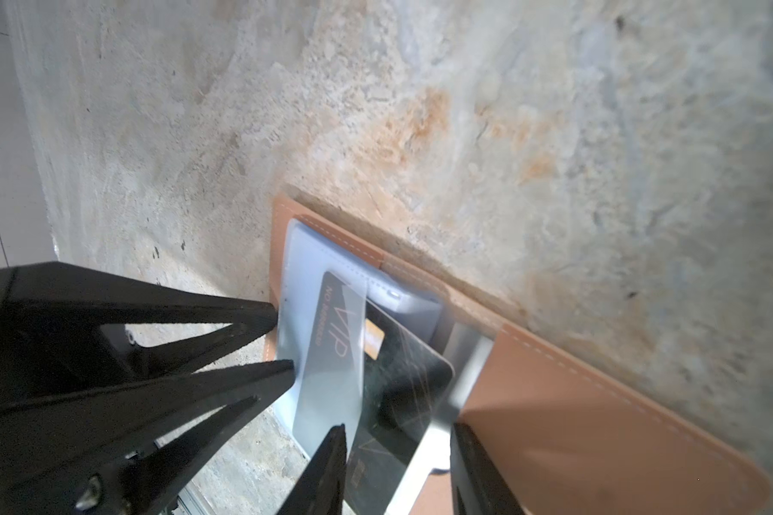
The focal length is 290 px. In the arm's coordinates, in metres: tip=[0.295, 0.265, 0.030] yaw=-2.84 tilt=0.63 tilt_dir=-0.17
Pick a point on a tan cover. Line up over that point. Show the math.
Tan cover: at (588, 449)
Where the gripper would land: (420, 416)
Gap right in the image ≈ 0.052 m
Gap up in the image ≈ 0.008 m, after correcting for the viewing angle (in raw pixels, the point is below the landing spot)
Image right, in the arm's axes = (cos(yaw), sin(yaw)) = (cos(-2.84), sin(-2.84)) = (-0.955, -0.297)
Image up, in the arm's axes = (-sin(yaw), cos(yaw)) = (0.297, -0.955)
Move = gap right * image right + gap up * image up = 0.052 * (-0.955, -0.297) + 0.008 * (0.297, -0.955) = (-0.047, -0.023) m
Target = tip + move = (0.295, 0.265) + (-0.047, -0.023) = (0.248, 0.242) m
Length of the move = sqrt((-0.047)^2 + (-0.023)^2) = 0.052 m
Lined up before moving (within 0.02 m)? 0.052 >= 0.02, so no
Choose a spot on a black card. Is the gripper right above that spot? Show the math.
Black card: at (408, 378)
Where the gripper would land: (420, 416)
Gap right in the image ≈ -0.004 m
Gap up in the image ≈ 0.013 m
Image right, in the arm's axes = (cos(yaw), sin(yaw)) = (cos(-2.84), sin(-2.84)) = (-0.955, -0.297)
Image up, in the arm's axes = (-sin(yaw), cos(yaw)) = (0.297, -0.955)
Move = gap right * image right + gap up * image up = -0.004 * (-0.955, -0.297) + 0.013 * (0.297, -0.955) = (0.008, -0.011) m
Target = tip + move = (0.295, 0.265) + (0.008, -0.011) = (0.303, 0.254) m
Length of the move = sqrt(0.008^2 + (-0.011)^2) = 0.014 m
Lined up (within 0.02 m)? 0.014 < 0.02, so yes
